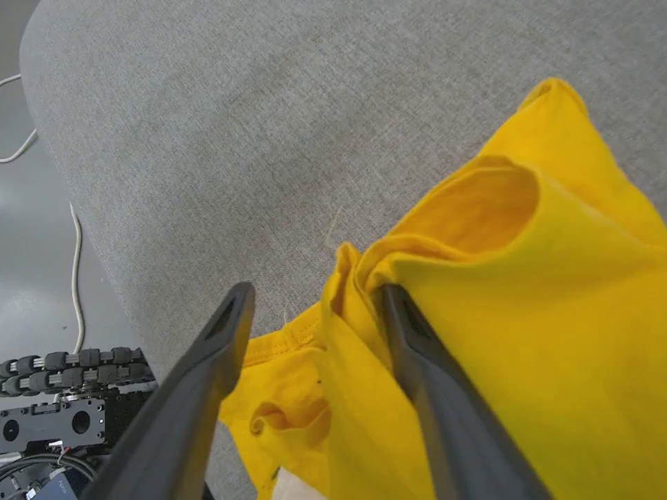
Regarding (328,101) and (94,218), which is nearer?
(328,101)

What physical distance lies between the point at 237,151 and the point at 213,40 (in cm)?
7.1

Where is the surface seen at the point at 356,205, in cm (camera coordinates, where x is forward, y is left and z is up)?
(14.7, -0.9, 1.9)

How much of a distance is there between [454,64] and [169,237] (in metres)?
0.160

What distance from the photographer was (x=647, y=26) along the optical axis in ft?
0.468

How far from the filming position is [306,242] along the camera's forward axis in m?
0.150

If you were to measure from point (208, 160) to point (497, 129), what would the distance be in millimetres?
134

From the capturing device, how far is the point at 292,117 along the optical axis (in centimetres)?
16.2

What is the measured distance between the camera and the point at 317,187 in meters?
0.152

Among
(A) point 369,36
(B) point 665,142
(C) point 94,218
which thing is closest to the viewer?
(B) point 665,142

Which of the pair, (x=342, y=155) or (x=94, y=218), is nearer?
(x=342, y=155)

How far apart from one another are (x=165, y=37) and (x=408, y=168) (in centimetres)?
17.0

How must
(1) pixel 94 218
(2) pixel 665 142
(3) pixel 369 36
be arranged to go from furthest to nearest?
(1) pixel 94 218 → (3) pixel 369 36 → (2) pixel 665 142

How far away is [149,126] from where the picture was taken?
18.8 centimetres

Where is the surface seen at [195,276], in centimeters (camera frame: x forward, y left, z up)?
(16.6, 6.8, -1.3)

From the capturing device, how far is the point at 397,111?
0.151 metres

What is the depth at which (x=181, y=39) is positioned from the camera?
19.2 centimetres

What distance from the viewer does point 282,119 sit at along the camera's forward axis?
0.163 m

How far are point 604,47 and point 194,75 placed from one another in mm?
195

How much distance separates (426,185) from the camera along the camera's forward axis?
14.1 centimetres

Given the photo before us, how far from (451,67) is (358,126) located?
48mm

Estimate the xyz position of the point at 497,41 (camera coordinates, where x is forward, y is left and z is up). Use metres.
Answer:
(0.151, -0.073, 0.092)

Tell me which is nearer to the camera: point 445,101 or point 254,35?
point 445,101
